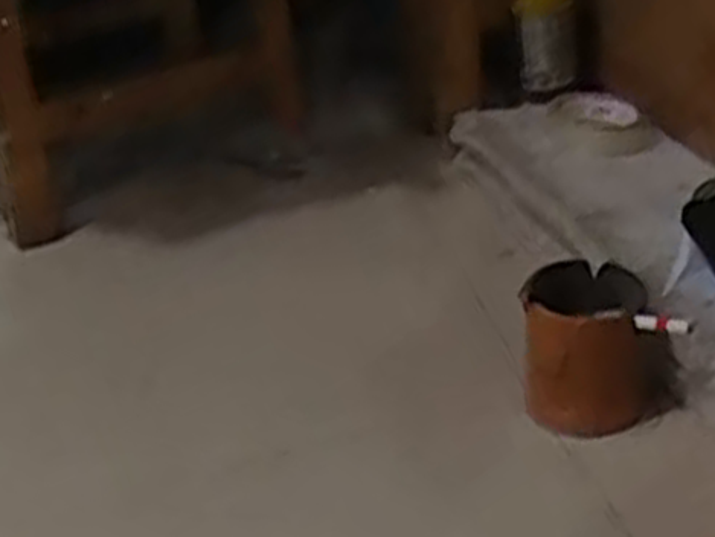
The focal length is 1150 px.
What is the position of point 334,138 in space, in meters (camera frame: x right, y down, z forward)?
(-0.024, -0.138, 1.223)

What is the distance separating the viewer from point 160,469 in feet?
2.691

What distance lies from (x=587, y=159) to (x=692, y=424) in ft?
1.027

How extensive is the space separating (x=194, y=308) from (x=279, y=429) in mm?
191

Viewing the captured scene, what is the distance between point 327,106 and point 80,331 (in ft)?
1.414

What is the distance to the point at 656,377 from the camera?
80.4 cm

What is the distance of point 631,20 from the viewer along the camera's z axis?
1178 mm

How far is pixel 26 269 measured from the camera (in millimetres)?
1068

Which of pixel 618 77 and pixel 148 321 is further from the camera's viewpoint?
pixel 618 77

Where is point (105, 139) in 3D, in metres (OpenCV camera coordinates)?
(-0.247, -0.126, 1.131)

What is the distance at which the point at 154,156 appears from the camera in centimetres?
118.5

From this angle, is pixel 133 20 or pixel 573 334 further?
pixel 133 20

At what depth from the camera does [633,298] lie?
0.791 metres

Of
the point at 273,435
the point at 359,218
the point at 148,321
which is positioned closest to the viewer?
the point at 273,435

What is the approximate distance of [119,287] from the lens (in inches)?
40.59

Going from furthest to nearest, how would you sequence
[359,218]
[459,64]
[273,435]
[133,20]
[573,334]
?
[133,20] > [459,64] > [359,218] > [273,435] > [573,334]

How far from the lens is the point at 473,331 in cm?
95.2

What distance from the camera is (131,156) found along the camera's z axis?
3.824 feet

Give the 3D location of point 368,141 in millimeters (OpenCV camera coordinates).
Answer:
(11, -135, 1222)

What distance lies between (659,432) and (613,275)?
0.113 m

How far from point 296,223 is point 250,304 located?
0.138m

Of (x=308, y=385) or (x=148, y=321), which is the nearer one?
(x=308, y=385)

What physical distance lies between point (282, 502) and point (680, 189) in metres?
0.433
